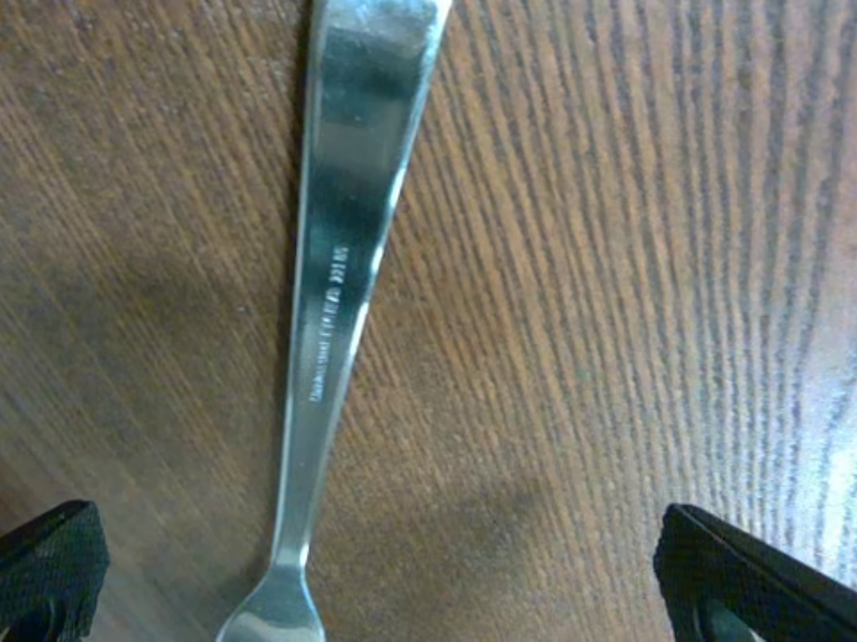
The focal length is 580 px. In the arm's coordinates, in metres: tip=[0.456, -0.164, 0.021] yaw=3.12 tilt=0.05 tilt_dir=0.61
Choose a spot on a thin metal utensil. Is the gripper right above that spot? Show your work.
Thin metal utensil: at (375, 36)
Where the gripper would land: (378, 429)
Gap right in the image ≈ -0.002 m
Gap up in the image ≈ 0.073 m
Image right, in the arm's axes = (cos(yaw), sin(yaw)) = (cos(3.12), sin(3.12)) = (-1.000, 0.022)
Image up, in the arm's axes = (-sin(yaw), cos(yaw)) = (-0.022, -1.000)
Move = gap right × image right + gap up × image up = -0.002 × (-1.000, 0.022) + 0.073 × (-0.022, -1.000) = (0.000, -0.073) m
Goal = tip + move = (0.456, -0.164) + (0.000, -0.073) = (0.456, -0.237) m
Length of the move = √(0.000² + (-0.073)²) = 0.073 m
Lined up (within 0.02 m)? 0.073 ≥ 0.02, so no
